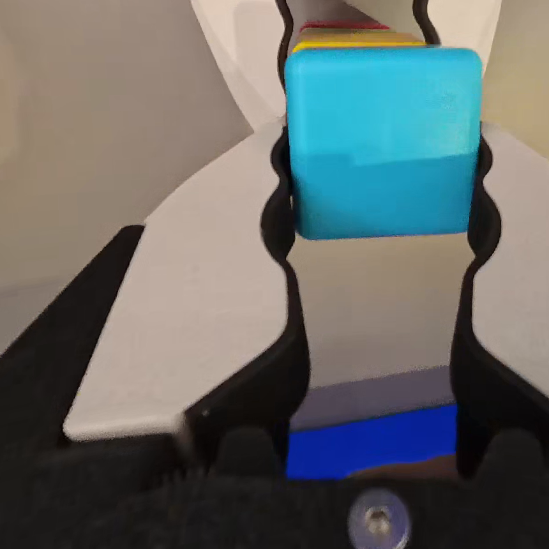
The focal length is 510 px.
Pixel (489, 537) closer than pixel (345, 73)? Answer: yes
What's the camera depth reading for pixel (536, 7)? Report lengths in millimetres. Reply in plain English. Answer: From where the picture was taken, pixel (536, 7) is about 225mm away.
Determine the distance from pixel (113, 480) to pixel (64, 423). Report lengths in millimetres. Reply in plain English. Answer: Measured in 3D, the distance from pixel (113, 480) to pixel (64, 423) is 11mm.
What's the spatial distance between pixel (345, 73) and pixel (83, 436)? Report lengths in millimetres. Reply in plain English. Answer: As the crow flies, pixel (345, 73) to pixel (83, 436) is 73mm.
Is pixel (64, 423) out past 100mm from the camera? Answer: no
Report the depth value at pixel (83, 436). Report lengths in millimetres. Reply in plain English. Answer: The camera sees pixel (83, 436) at a depth of 72mm.
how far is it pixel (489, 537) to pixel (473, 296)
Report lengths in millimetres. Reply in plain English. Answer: Pixel (473, 296) lies at a distance from pixel (489, 537) of about 34mm.
